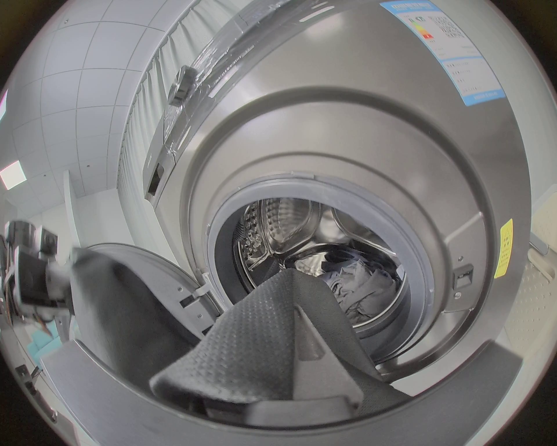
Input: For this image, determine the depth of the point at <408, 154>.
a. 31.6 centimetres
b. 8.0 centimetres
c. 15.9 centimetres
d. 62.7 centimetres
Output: b
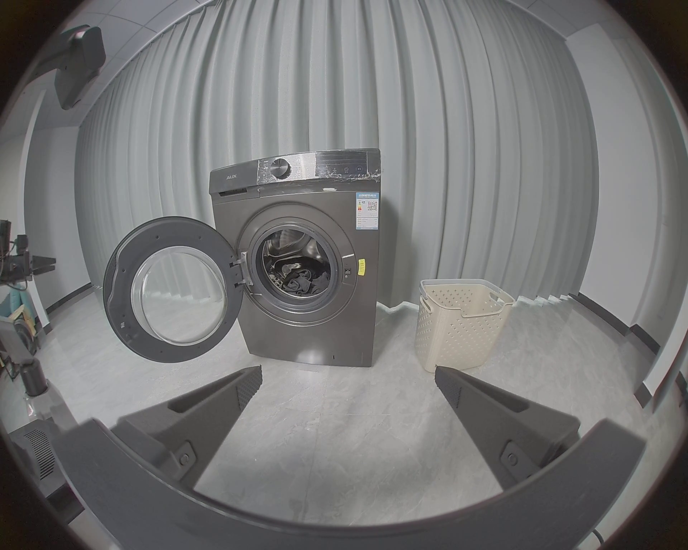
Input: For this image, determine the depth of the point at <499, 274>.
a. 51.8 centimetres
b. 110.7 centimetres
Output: b
